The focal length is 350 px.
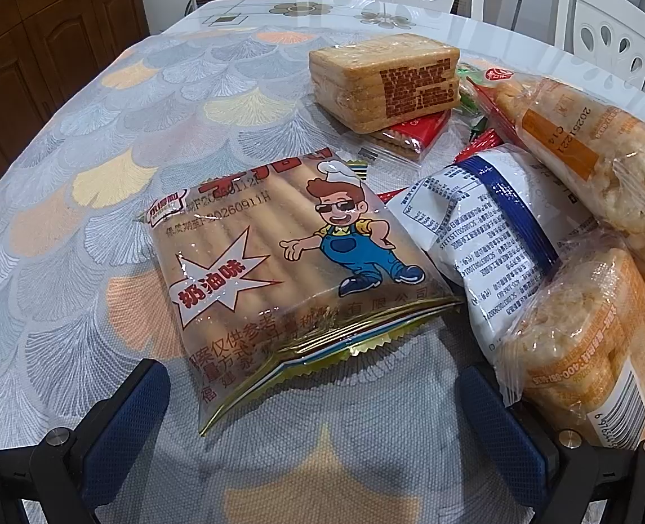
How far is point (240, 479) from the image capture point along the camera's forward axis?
3.36 inches

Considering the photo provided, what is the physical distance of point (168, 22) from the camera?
1.291 m

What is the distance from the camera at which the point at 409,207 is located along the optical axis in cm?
12.7

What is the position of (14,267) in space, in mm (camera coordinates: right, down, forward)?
(-153, 3, 121)

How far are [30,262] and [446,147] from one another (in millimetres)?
226

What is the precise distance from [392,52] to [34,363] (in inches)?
8.54

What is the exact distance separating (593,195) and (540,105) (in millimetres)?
49

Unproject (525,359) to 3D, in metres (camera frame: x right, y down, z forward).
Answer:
(0.047, 0.022, 0.068)

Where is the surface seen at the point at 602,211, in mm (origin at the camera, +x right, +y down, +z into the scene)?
(80, -15, 74)

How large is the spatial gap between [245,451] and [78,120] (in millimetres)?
248

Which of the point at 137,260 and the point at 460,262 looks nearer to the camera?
the point at 460,262

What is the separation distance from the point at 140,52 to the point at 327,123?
0.763 ft

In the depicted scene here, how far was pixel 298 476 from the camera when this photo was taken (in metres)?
0.087

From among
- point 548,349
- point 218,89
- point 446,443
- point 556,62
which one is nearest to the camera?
point 548,349

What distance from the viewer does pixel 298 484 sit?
8.6 cm

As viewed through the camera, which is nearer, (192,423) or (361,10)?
(192,423)

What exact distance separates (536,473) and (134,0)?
177.5 cm

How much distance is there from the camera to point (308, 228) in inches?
4.02

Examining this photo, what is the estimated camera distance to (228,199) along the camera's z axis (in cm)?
11.1

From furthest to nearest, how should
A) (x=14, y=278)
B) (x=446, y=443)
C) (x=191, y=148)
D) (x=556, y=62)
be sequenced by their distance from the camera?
1. (x=556, y=62)
2. (x=191, y=148)
3. (x=14, y=278)
4. (x=446, y=443)

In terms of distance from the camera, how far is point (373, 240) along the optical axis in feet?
0.327

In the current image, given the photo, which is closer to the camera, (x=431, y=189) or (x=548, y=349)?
(x=548, y=349)

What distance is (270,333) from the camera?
8.6cm
